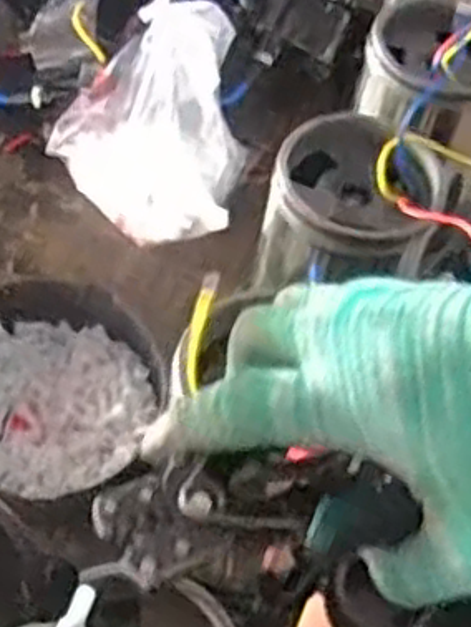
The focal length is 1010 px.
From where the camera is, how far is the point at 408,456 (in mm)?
336

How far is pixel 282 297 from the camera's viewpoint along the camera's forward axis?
40.0 cm

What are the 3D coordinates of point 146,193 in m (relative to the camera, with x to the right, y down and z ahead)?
(-0.063, -0.085, 0.709)

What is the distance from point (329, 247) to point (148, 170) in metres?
0.233

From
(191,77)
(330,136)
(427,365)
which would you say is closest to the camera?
(427,365)

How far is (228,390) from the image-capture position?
0.347 meters

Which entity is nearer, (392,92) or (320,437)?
(320,437)

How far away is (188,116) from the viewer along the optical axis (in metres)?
0.700

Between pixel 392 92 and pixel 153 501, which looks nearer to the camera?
pixel 153 501

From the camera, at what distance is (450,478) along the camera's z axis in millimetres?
334

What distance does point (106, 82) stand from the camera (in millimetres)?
702

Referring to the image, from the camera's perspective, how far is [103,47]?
70.9 centimetres

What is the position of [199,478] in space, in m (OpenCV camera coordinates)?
(-0.012, 0.055, 0.347)

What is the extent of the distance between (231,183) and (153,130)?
0.070 metres

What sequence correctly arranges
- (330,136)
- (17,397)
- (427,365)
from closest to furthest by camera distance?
(427,365)
(330,136)
(17,397)

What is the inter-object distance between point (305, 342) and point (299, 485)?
0.049 meters

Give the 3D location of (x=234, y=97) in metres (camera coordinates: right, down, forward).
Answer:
(0.000, -0.169, 0.778)

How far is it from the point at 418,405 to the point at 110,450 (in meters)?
0.307

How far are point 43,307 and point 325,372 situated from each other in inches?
13.53

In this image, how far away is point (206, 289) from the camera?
0.444 metres

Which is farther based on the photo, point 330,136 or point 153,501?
point 330,136

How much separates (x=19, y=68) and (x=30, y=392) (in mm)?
312

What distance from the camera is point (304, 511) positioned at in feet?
1.158
